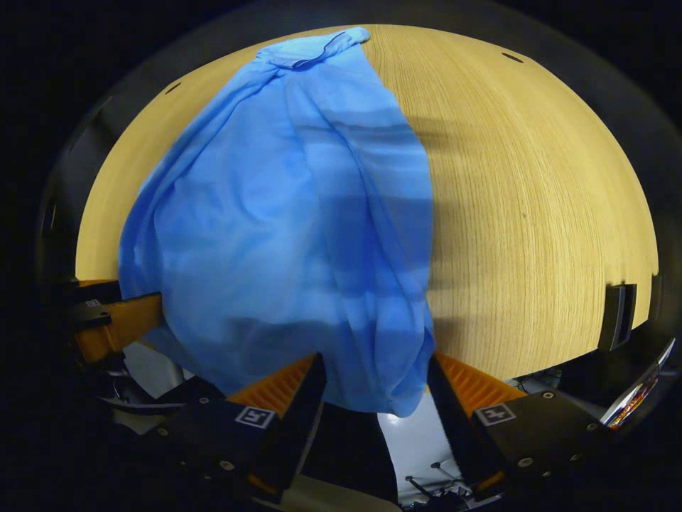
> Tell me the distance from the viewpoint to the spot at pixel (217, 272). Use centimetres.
14.0 centimetres
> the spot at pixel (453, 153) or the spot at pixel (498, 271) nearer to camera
The spot at pixel (498, 271)
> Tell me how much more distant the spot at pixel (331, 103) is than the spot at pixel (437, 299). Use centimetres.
2.9 centimetres
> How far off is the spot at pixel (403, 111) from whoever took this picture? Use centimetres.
15.4 centimetres
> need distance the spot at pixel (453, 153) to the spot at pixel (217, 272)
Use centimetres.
19.4 centimetres
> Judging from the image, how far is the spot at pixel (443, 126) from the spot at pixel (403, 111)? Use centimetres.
3.8 centimetres
